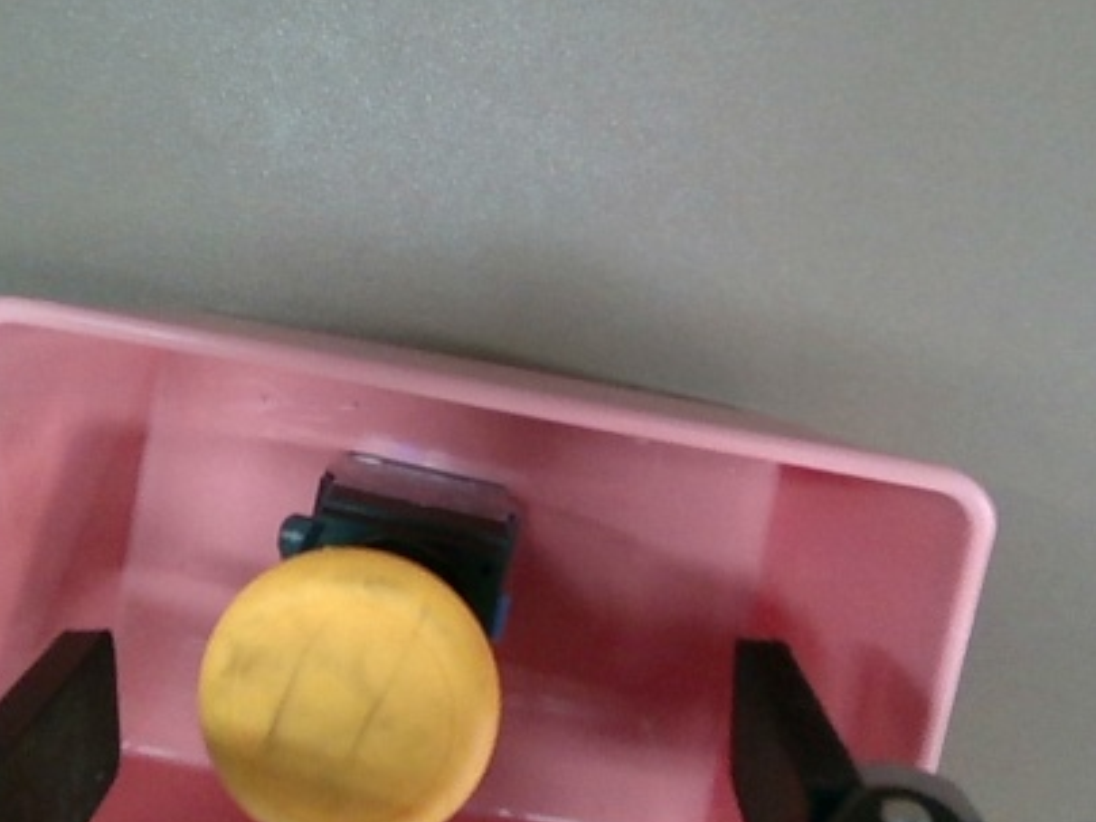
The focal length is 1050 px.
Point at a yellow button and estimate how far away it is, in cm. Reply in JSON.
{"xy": [348, 671], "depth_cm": 13.0}
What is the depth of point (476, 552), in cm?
17.6
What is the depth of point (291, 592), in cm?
13.2
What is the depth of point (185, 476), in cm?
21.0
